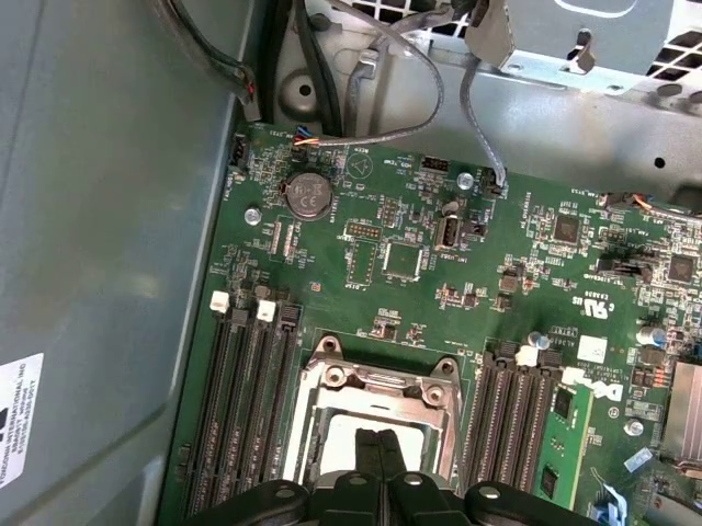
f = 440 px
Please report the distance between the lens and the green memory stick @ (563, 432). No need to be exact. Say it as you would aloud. Eighteen centimetres.
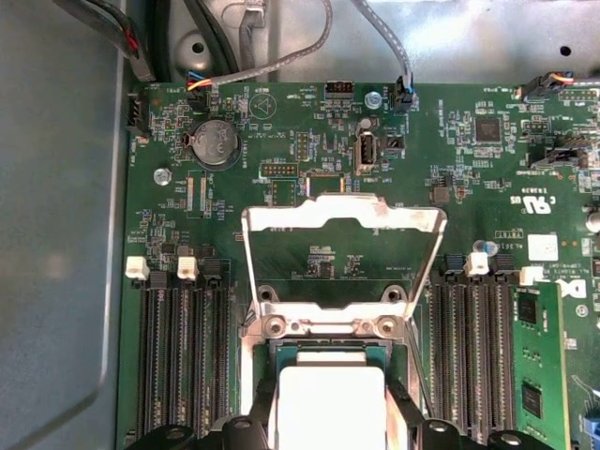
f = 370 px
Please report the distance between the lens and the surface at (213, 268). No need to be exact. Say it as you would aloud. Fifteen centimetres.
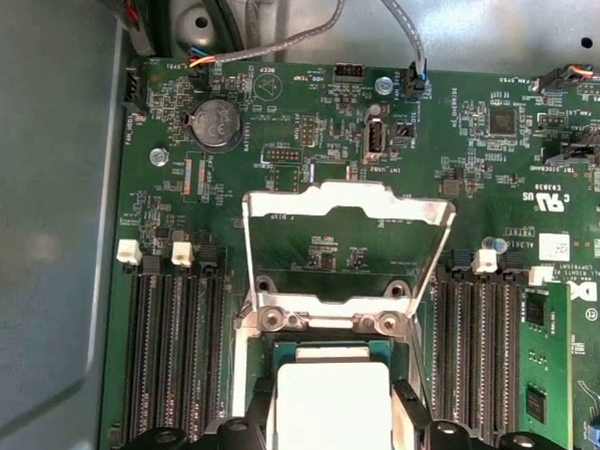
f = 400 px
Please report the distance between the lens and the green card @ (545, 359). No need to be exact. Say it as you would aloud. Fourteen centimetres.
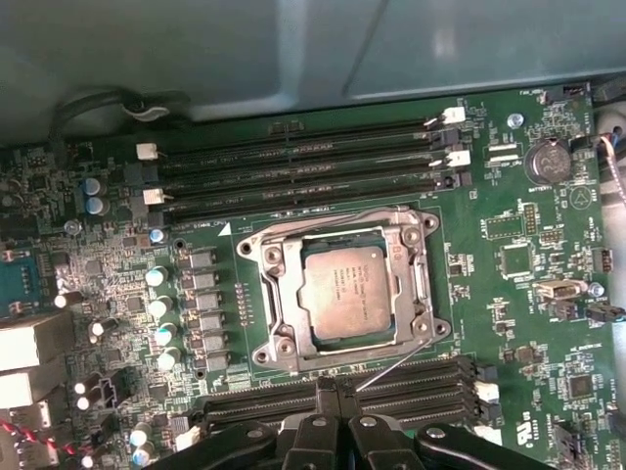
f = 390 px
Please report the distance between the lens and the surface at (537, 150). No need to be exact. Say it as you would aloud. Twenty centimetres.
